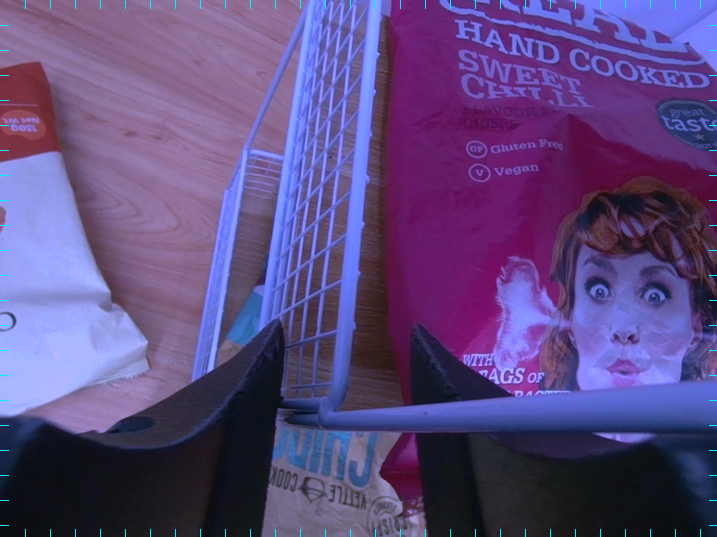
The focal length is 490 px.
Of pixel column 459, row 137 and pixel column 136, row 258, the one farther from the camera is pixel column 136, row 258.
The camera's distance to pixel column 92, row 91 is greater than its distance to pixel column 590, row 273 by 226 mm.
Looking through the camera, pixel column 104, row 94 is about 413 mm away.
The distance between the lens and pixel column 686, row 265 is 190 mm.
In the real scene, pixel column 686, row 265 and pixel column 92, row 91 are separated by 445 mm, point to point.
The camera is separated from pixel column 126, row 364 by 319 mm.
